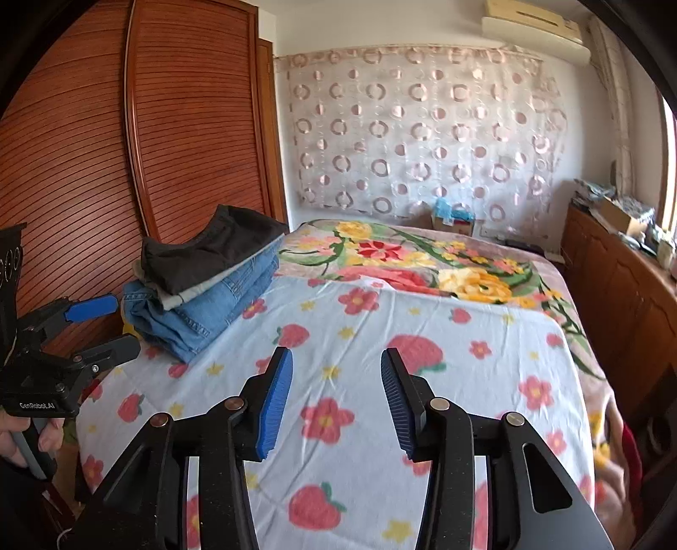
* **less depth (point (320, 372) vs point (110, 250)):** point (320, 372)
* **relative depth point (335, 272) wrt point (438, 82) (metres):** -0.316
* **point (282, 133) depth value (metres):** 2.125
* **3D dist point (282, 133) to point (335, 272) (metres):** 1.762
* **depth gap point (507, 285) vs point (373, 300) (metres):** 0.510
